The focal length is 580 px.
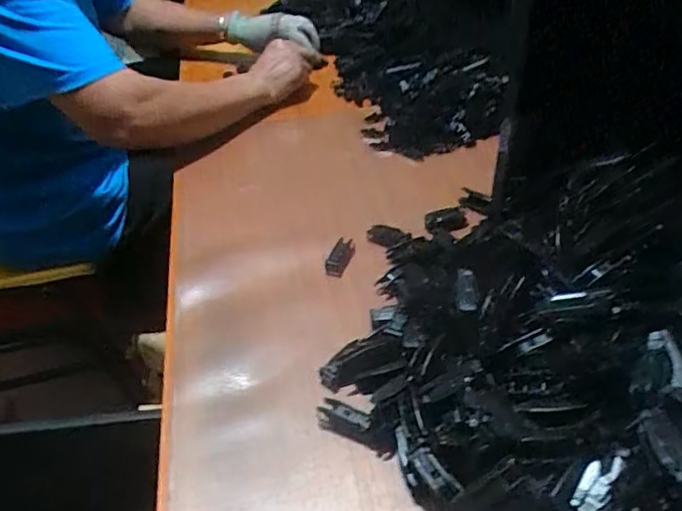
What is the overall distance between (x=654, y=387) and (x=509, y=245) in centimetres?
18.4

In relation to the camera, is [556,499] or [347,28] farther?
[347,28]

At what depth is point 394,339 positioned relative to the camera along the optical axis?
0.490 meters

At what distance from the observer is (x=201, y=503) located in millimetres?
413

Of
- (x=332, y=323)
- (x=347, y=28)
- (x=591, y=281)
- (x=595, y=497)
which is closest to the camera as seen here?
(x=595, y=497)

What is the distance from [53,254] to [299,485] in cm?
74.2

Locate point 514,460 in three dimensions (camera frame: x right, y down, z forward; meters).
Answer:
(0.108, 0.127, 0.361)

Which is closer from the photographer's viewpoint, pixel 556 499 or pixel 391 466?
pixel 556 499

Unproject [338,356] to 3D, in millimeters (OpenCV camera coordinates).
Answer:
(-2, 85, 492)

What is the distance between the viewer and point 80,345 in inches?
40.96

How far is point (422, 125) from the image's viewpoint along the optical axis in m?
0.831

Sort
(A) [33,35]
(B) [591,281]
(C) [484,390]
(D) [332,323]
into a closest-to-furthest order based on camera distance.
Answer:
(C) [484,390] < (B) [591,281] < (D) [332,323] < (A) [33,35]

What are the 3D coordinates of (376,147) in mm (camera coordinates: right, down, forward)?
(51, -153, 827)

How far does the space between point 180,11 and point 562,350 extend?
96.1 cm

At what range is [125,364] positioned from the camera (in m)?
1.089

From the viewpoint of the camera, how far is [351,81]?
1045 mm

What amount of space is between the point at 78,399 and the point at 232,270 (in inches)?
25.47

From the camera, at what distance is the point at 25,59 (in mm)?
689

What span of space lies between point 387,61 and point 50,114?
575mm

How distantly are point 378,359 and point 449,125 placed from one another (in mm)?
468

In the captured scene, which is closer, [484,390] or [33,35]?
[484,390]

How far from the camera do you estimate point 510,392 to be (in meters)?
0.411

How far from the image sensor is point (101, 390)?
107.4 centimetres
